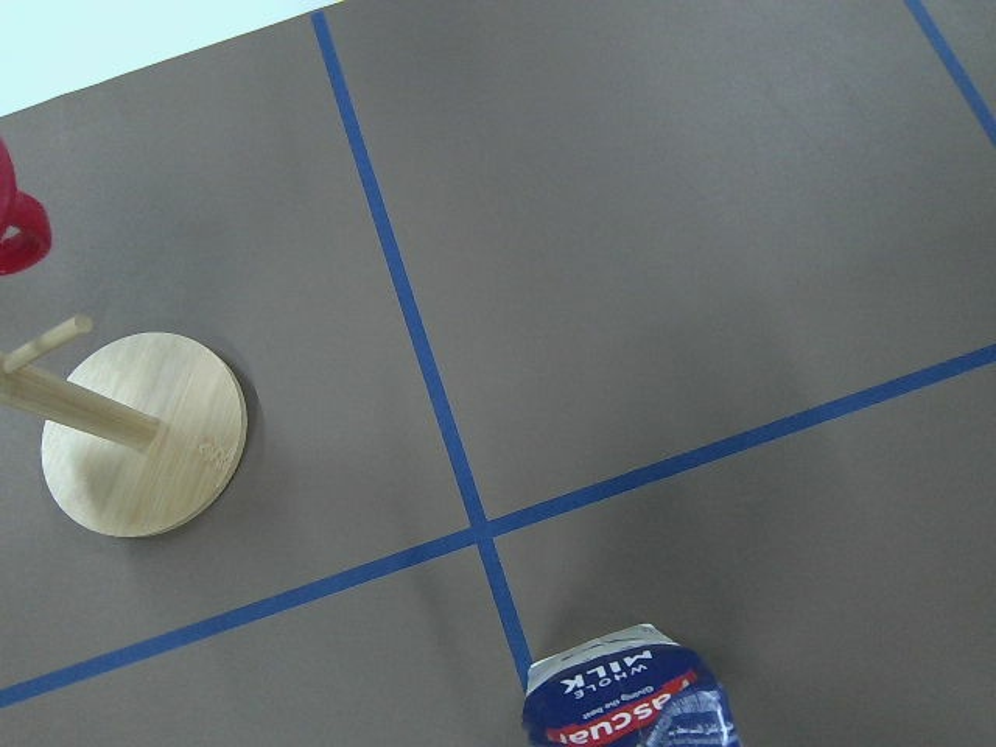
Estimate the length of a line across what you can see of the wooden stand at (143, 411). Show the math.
Physical size ≈ 12.9 cm
Edge pixels: (44, 467), (225, 366)
Size in the image = √((225 - 44)² + (467 - 366)²) = 207 px
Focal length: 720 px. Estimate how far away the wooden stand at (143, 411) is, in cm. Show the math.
Depth = focal length × physical size / size in the image = 720 × 12.9 / 207 = 44.9 cm
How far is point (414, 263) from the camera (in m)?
0.485
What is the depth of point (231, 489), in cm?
45.3
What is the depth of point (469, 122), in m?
0.512
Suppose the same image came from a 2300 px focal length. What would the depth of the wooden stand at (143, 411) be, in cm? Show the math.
Depth = focal length × physical size / size in the image = 2300 × 12.9 / 207 = 143.3 cm
